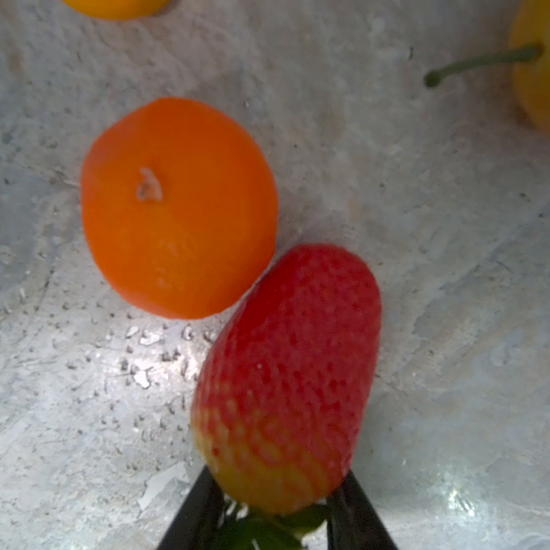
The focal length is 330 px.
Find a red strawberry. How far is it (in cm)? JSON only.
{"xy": [268, 463], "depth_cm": 6.9}
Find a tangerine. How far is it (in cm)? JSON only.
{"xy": [178, 186], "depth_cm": 6.3}
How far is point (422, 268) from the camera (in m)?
0.09
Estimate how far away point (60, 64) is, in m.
0.09
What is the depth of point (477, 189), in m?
0.09
